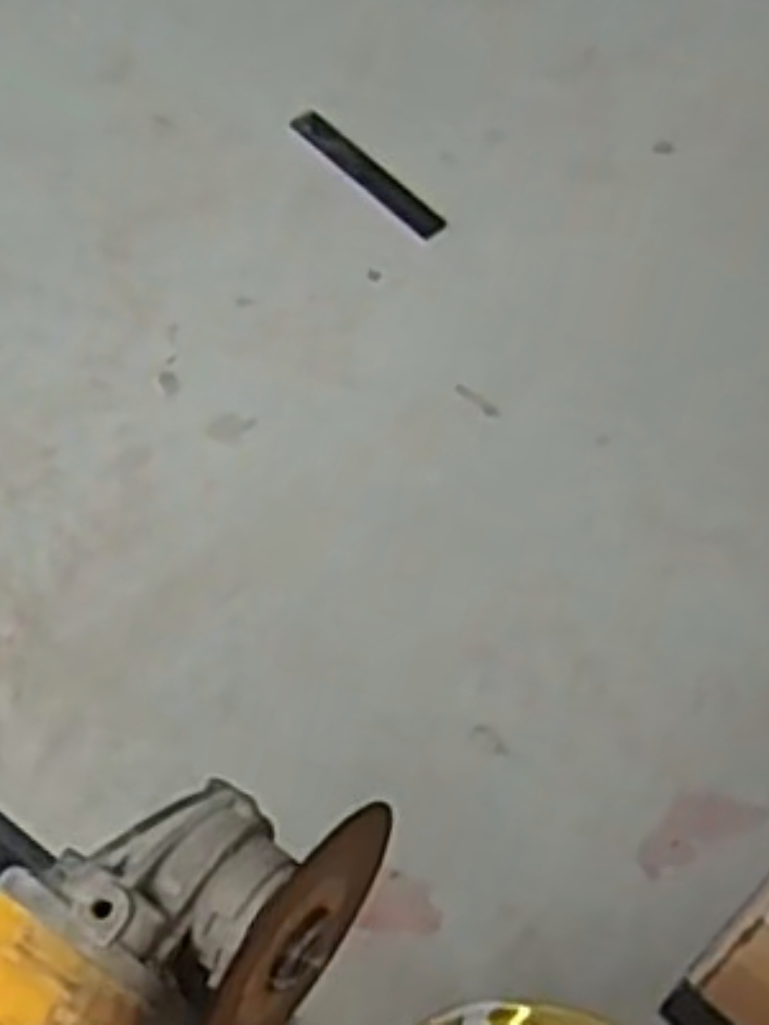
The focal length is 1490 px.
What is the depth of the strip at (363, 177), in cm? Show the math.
Opposite edges: (298, 115), (438, 233)
True size ~ 12.8 cm
Apparent size = sqrt((438 - 298)**2 + (233 - 115)**2) = 183 px
Distance = focal length * true size / apparent size = 1490 * 12.8 / 183 = 104.2 cm
